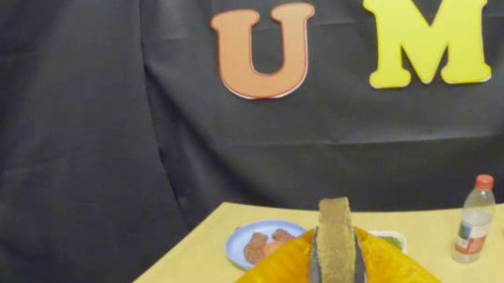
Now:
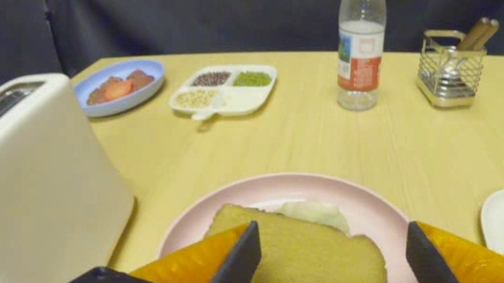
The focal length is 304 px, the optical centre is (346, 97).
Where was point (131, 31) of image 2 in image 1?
[249, 180]
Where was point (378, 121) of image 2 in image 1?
[481, 269]
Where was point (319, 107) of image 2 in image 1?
[439, 263]
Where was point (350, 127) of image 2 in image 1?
[468, 279]
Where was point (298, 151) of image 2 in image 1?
out of view
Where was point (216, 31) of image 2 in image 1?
[334, 187]
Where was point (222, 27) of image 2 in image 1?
[339, 184]
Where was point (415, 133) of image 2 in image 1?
out of view
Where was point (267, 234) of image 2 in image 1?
out of view
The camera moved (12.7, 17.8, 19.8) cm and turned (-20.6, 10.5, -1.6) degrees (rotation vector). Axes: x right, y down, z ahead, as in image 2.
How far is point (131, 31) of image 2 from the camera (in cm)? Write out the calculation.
In image 1: (249, 180)
Lens distortion: too large to triangulate
Depth ≈ 66.2 cm
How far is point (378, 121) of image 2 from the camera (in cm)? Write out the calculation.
In image 1: (481, 269)
Lens distortion: too large to triangulate
Depth ≈ 41.5 cm
